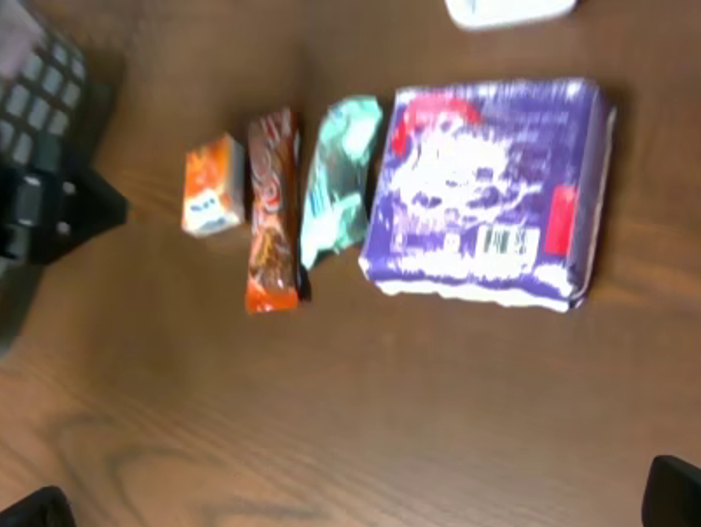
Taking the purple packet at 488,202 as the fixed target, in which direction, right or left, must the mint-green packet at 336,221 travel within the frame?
right
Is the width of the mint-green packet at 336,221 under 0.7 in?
nope
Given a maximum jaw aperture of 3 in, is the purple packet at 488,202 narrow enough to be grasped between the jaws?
nope
